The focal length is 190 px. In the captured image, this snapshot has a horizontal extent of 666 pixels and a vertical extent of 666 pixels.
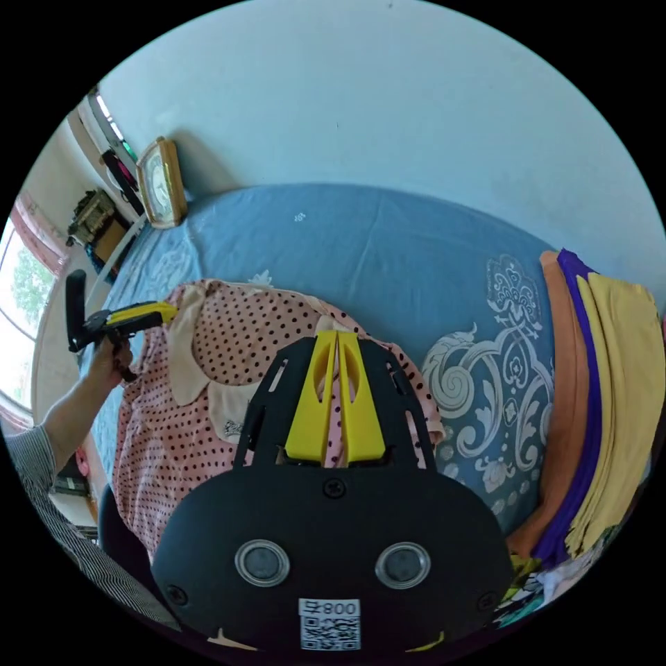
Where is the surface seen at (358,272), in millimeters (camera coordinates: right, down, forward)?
(36, -109, 304)

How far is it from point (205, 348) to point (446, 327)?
0.41 metres

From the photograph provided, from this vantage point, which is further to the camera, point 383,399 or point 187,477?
point 187,477

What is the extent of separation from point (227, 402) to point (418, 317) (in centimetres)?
31.2

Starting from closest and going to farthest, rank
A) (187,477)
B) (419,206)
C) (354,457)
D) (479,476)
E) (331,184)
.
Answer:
(354,457)
(479,476)
(187,477)
(419,206)
(331,184)

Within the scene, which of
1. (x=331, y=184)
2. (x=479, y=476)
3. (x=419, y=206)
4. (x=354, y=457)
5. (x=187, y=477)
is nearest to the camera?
(x=354, y=457)

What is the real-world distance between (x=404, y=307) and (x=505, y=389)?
0.623 ft

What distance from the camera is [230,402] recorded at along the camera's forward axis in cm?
26.4

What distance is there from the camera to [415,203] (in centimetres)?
34.0

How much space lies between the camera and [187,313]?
344mm

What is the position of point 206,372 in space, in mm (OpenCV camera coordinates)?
(-233, 59, 301)

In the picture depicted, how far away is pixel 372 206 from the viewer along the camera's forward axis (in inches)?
13.94

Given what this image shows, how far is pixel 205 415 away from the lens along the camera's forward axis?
26.8 cm

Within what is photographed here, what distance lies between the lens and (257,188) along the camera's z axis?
50.1cm

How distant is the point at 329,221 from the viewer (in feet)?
1.18

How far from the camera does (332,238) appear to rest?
340mm

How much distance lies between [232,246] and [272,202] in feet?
0.55

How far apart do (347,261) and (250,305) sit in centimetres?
18.6

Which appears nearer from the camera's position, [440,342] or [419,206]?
[440,342]

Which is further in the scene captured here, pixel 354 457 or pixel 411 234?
pixel 411 234

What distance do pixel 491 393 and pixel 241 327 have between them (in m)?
0.40

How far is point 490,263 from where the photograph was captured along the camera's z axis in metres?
0.27

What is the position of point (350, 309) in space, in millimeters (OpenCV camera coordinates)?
(21, -45, 285)
